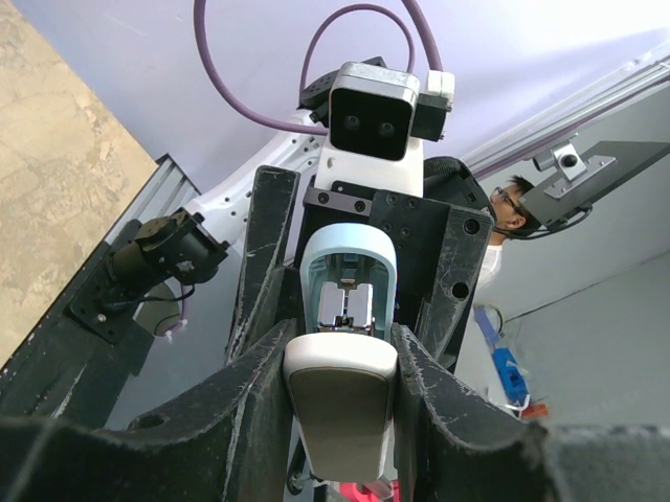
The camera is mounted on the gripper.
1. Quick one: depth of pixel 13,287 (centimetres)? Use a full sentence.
The camera is separated from pixel 13,287 by 48.0 centimetres.
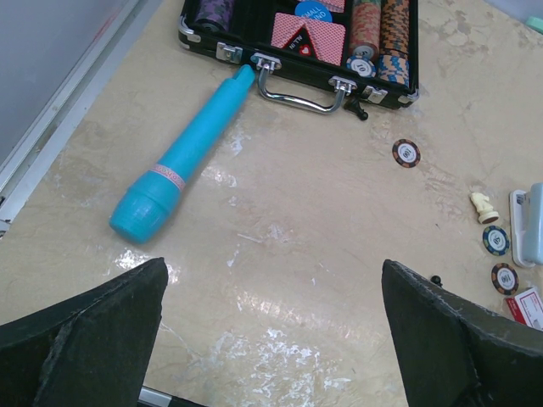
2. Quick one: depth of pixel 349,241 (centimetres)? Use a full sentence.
The camera is separated from pixel 349,241 by 40.7 centimetres.
